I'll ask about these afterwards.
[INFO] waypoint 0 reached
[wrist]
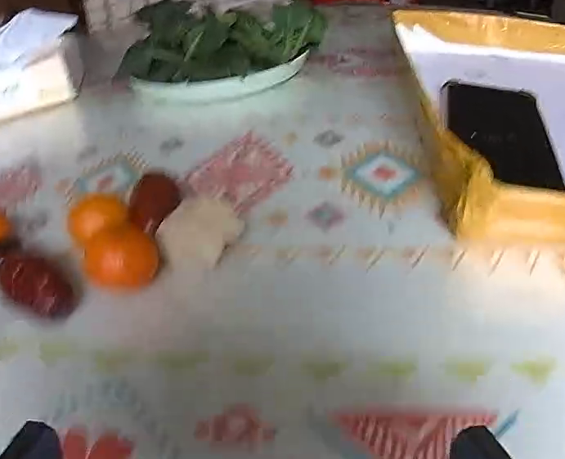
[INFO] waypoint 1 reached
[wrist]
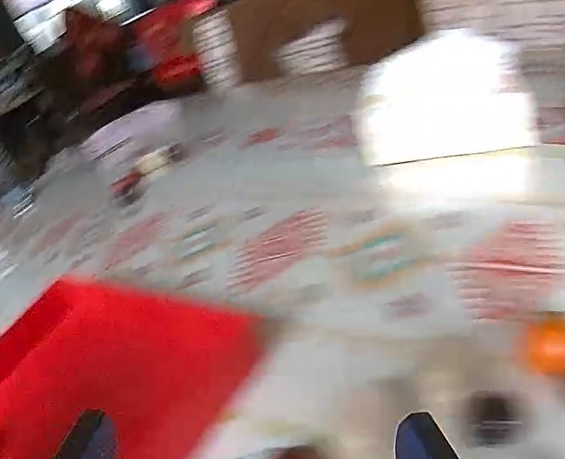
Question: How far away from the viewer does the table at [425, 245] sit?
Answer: Around 34.1 centimeters.

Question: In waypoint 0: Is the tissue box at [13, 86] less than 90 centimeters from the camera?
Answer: Yes.

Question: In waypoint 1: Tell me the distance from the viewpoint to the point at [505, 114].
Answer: Close to 38.5 centimeters.

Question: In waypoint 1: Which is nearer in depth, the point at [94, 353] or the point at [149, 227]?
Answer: Closer: the point at [94, 353]

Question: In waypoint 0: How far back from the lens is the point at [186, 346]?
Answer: 21.3 centimeters, roughly.

